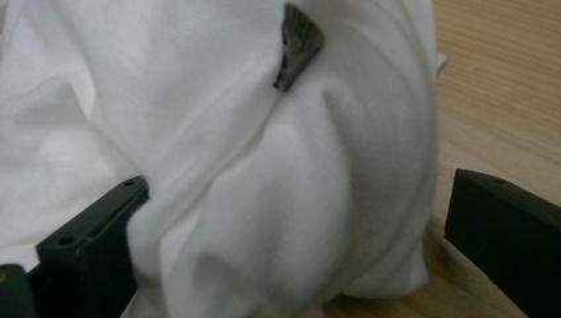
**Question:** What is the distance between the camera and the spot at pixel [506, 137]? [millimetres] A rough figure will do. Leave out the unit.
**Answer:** 111

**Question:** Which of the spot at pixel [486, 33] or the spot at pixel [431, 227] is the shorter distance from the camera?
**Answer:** spot at pixel [431, 227]

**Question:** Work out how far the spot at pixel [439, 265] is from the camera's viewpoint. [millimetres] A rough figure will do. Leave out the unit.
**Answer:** 99

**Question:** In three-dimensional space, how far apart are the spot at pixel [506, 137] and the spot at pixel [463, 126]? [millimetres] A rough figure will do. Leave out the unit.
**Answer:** 15

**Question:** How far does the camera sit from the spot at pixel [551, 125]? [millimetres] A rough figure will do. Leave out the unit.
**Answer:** 110

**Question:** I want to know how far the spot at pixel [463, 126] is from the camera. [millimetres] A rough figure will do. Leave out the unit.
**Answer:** 116

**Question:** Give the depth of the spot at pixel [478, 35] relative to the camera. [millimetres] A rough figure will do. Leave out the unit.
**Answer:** 130

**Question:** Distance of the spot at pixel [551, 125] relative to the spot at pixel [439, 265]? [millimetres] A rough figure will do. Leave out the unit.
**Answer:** 71

